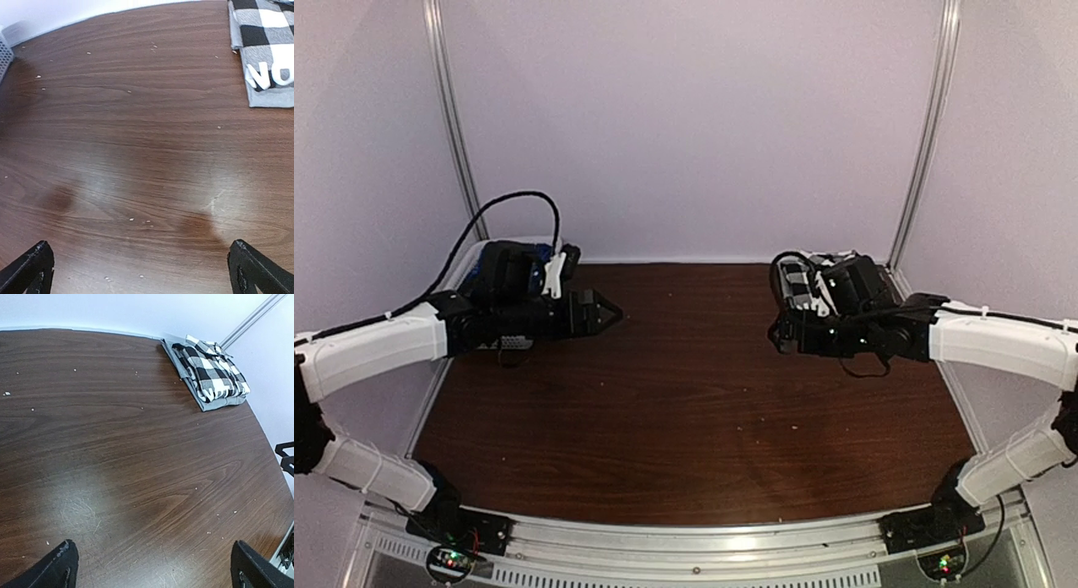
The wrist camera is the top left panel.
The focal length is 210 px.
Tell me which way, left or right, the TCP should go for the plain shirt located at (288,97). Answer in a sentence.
With respect to the fingers, the plain shirt located at (288,97) is located on the right.
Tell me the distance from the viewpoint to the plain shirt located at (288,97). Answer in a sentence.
Relative to the camera, the plain shirt located at (288,97) sits at a depth of 8.5 inches.
